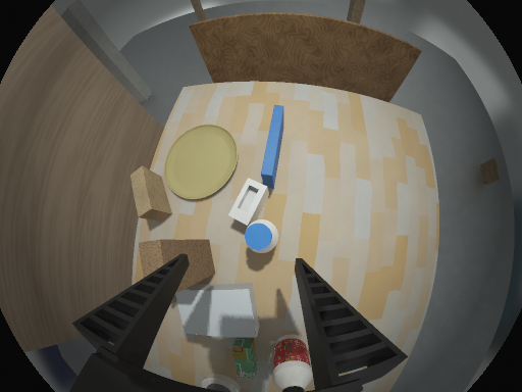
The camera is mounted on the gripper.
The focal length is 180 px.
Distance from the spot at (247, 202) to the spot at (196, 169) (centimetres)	14.3 centimetres
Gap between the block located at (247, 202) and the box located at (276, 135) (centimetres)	0.8 centimetres
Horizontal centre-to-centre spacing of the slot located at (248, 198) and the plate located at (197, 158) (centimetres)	14.8 centimetres
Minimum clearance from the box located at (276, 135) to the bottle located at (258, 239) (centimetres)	6.5 centimetres
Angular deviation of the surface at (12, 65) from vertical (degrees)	0°
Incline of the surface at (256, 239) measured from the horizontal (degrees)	0°
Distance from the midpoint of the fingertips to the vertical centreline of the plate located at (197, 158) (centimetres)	21.7 centimetres
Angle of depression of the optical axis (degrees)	76°
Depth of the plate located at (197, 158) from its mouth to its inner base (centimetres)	1.1 centimetres
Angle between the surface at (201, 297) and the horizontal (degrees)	0°
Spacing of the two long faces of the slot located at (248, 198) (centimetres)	1.7 centimetres
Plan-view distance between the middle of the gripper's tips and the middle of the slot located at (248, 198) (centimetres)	8.1 centimetres
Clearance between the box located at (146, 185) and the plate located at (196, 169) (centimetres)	1.6 centimetres
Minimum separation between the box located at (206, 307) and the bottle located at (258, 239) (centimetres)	6.6 centimetres
